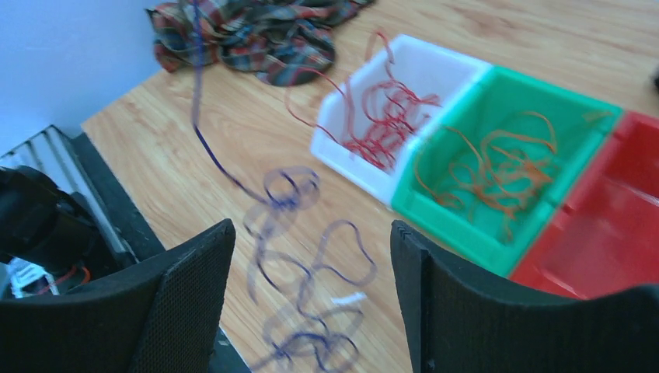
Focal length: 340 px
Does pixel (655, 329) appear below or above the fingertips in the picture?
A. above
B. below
B
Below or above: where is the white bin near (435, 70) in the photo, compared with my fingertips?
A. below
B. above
B
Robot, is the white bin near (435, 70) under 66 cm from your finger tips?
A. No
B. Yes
B
